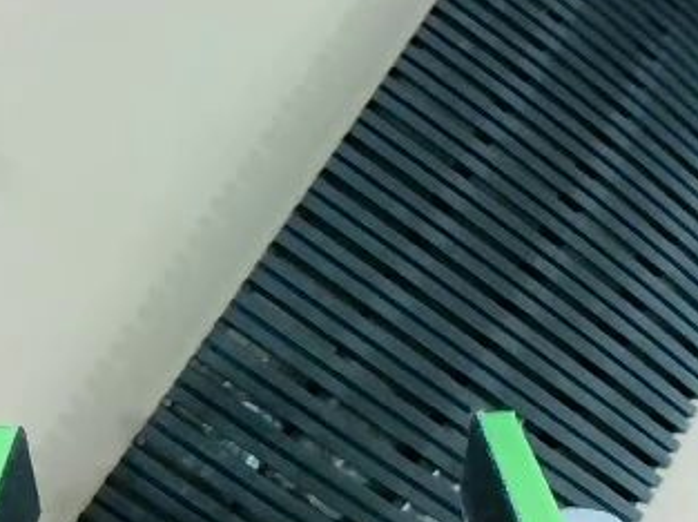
Less than 9 inches between the lens and the spot at <629, 224>? Return a boolean. Answer: false
How much distance separates the camera from the spot at <259, 462>? Answer: about 10.5 inches
Roughly how far is the spot at <629, 224> from the spot at <177, 262> in the actual scene? Answer: about 7.0 inches
What's the distance from my viewpoint to the spot at <402, 308>? Answer: about 11.1 inches
